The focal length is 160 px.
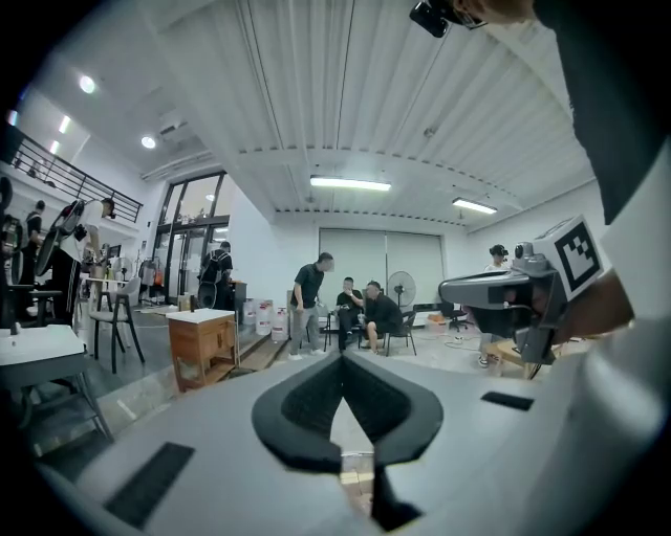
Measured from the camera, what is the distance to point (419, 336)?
2989 millimetres

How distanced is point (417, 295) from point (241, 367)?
398.1 centimetres

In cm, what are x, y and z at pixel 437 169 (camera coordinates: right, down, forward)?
(152.2, -153.7, 194.0)

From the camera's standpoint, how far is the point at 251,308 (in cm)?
288.4

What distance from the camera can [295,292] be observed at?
2.047 m

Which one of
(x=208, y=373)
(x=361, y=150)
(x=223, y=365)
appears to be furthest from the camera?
(x=361, y=150)

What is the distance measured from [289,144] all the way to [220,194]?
12.313 feet

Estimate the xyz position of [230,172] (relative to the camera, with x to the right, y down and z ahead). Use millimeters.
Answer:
(-1545, -1400, 1802)

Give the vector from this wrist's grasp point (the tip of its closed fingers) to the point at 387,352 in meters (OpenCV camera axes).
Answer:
(0.781, 1.273, 2.187)

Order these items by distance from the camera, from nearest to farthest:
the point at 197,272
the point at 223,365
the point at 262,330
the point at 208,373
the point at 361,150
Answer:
1. the point at 208,373
2. the point at 223,365
3. the point at 361,150
4. the point at 262,330
5. the point at 197,272

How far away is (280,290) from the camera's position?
3.465m

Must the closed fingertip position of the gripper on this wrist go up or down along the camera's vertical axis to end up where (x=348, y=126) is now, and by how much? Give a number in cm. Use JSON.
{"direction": "up", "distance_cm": 172.6}

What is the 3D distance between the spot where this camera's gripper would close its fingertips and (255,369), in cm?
199.3

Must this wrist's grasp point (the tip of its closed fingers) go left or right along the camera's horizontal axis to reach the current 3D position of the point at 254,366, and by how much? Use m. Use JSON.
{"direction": "left", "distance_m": 0.975}

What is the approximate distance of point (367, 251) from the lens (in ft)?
12.706

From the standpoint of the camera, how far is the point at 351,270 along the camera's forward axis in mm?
3800

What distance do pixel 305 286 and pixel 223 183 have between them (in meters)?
4.668

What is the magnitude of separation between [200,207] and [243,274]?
3010 millimetres

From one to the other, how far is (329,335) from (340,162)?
307.4cm

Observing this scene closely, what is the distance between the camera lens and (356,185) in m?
2.109

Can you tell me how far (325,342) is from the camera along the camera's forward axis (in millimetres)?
2590

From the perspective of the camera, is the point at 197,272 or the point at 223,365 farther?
the point at 197,272

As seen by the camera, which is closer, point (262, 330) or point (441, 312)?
point (262, 330)

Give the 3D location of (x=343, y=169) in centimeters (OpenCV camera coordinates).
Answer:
(8.4, -153.8, 217.9)

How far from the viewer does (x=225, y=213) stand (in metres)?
3.878

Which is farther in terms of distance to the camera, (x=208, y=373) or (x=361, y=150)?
(x=361, y=150)

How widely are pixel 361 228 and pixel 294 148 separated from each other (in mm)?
2394
